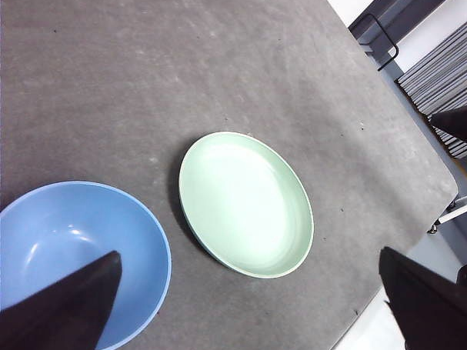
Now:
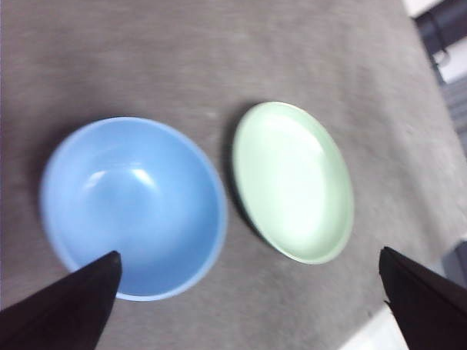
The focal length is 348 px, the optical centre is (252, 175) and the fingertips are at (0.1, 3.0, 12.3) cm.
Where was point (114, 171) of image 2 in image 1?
[52, 238]
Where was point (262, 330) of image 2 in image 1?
out of view
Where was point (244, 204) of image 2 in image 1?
[198, 237]
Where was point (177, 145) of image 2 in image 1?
[113, 199]
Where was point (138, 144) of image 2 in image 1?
[73, 206]
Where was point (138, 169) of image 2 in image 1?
[76, 232]
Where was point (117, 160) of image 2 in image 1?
[54, 227]
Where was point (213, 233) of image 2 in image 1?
[163, 276]
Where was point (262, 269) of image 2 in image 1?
[232, 295]
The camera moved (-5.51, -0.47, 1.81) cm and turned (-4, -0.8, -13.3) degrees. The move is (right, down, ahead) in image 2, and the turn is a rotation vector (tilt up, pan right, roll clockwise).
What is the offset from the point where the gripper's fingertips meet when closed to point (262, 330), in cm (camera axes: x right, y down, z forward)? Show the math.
In image 1: out of view, so can't triangulate
Depth by eye ≈ 35.8 cm
Right of the camera = (x − centre x) × depth / focal length = (262 − 252) × 35.8 / 348 = 1.0 cm
Down from the camera = (y − centre y) × depth / focal length = (330 − 175) × 35.8 / 348 = 15.9 cm
From the fingertips = (right, down, depth) − fingertips = (1.0, 15.9, 35.8) − (0.1, 3.0, 12.3) = (0.9, 12.9, 23.5) cm
Between the fingers? no
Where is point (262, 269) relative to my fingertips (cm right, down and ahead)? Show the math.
In image 1: (232, 295)
Lens distortion: small
Without the rotation = (232, 295) rotated by (4, 0.8, 13.3) degrees = (213, 261)
Parallax in x = 213 − 262 = -49 px
Pixels from centre = 213 − 252 = -39 px
Depth = (focal length × move right − pixels from centre × move ahead) / parallax = (348 × (-5.51) − (-39) × 1.81) / (-49) = (-1917.48 − (-70.59)) / (-49) = -1846.89 / (-49) = 37.7 cm
Right of the camera = (x − centre x) × depth / focal length = (262 − 252) × 37.7 / 348 = 1.1 cm
Down from the camera = (y − centre y) × depth / focal length = (269 − 175) × 37.7 / 348 = 10.2 cm
From the fingertips = (right, down, depth) − fingertips = (1.1, 10.2, 37.7) − (0.1, 3.0, 12.3) = (1.0, 7.2, 25.4) cm
Between the fingers? no
